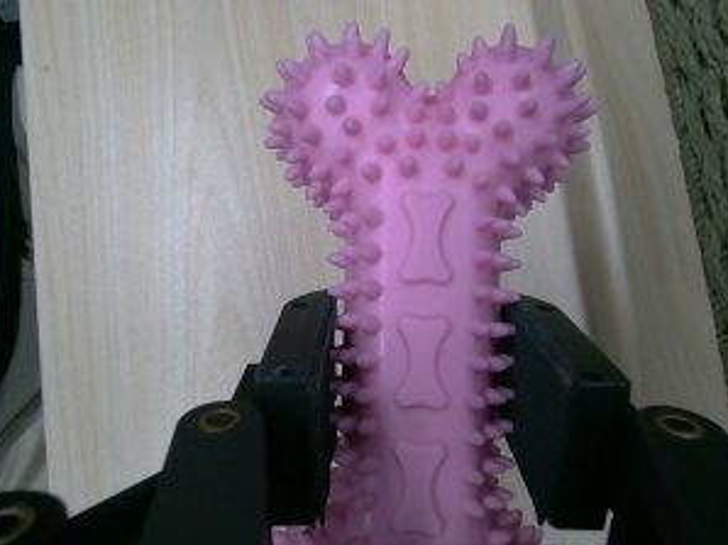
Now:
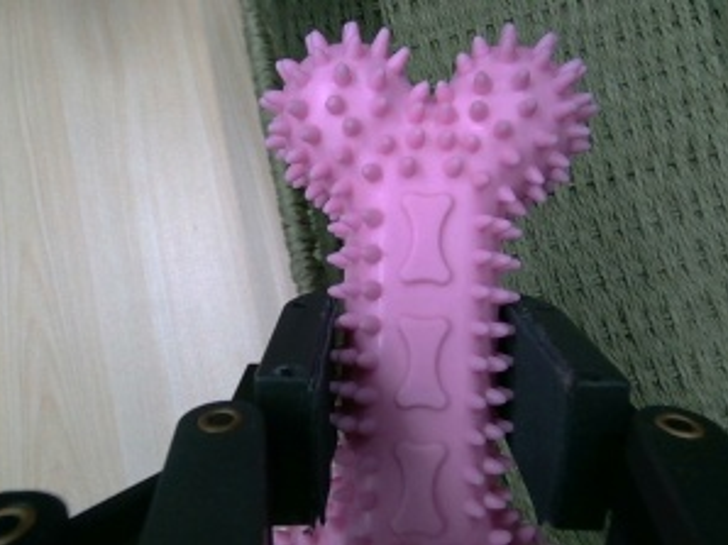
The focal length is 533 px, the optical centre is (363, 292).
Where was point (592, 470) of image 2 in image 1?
on the gripper
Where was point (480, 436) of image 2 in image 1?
moved
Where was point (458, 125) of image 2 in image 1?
moved
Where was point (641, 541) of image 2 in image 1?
on the gripper
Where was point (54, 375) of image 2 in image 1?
[243, 280]
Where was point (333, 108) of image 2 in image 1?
moved
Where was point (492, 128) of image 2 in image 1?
moved
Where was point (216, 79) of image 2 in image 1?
out of view
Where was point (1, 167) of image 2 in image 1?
out of view
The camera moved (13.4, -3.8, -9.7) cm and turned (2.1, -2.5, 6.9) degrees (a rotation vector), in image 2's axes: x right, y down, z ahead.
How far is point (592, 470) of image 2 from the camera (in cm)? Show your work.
Match in image 1: it moves with the camera, so can't triangulate
Depth ~ 7.0 cm
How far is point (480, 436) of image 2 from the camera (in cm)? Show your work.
Match in image 1: it moved, so can't triangulate
Depth ~ 7.3 cm
